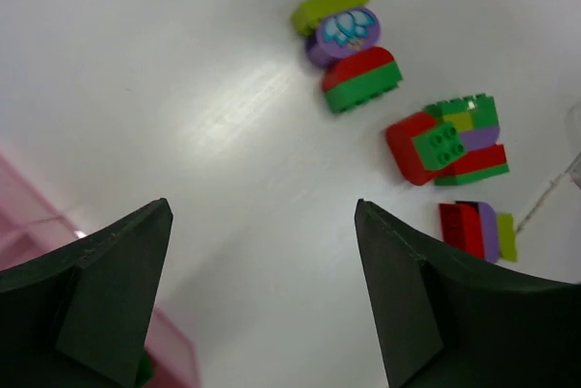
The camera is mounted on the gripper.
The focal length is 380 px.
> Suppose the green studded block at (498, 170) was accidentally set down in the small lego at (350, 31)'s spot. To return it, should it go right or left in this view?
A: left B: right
B
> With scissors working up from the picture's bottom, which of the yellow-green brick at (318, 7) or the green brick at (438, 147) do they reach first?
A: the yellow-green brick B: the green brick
B
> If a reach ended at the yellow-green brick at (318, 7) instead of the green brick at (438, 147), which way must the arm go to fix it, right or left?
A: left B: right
B
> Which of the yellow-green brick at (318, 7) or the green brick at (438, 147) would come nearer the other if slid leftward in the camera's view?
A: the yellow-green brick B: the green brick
B
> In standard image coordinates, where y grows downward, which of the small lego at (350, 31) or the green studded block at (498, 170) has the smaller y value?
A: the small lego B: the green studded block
A
